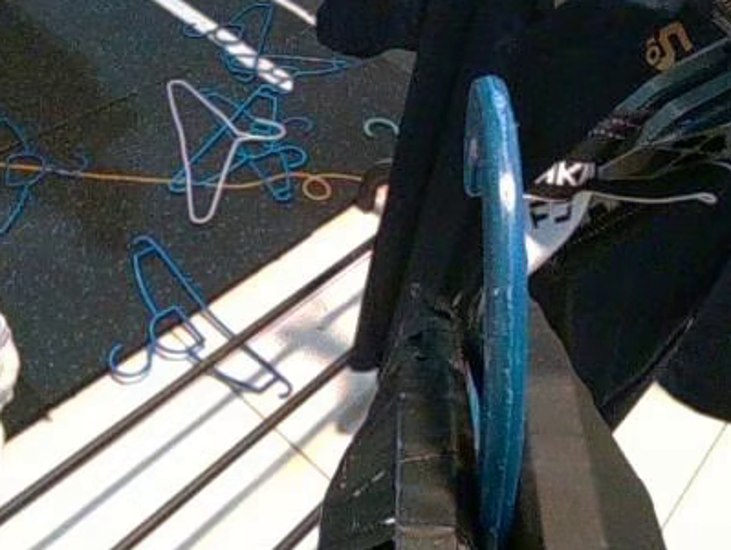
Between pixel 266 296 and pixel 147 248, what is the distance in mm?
188

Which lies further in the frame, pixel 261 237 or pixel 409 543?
pixel 261 237

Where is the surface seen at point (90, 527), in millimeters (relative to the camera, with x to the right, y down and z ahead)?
(-299, 274, 828)

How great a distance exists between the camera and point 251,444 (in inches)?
35.72

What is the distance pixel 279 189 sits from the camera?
3.883ft

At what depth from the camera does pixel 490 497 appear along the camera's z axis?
65 millimetres

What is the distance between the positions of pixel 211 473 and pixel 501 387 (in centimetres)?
86.7

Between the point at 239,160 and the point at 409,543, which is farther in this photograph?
the point at 239,160

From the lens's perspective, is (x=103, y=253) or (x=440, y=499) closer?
(x=440, y=499)

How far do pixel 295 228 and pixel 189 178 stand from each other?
19.4 centimetres

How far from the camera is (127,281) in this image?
1034 mm

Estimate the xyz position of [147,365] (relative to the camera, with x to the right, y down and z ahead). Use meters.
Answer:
(-0.276, 0.115, 0.959)

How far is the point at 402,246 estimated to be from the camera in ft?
2.31

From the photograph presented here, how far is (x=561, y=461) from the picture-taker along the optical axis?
0.07 metres

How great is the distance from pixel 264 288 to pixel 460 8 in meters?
0.61

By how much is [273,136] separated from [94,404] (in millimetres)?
549

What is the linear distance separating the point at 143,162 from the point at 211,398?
44.5cm

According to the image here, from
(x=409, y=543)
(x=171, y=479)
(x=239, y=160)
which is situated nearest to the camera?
(x=409, y=543)

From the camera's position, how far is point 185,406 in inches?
36.62

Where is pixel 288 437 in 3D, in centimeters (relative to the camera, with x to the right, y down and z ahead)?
(-9.3, 19.7, 92.0)

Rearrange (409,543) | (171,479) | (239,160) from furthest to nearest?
(239,160), (171,479), (409,543)

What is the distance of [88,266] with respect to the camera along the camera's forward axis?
104.2 centimetres

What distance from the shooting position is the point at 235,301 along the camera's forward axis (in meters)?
1.04
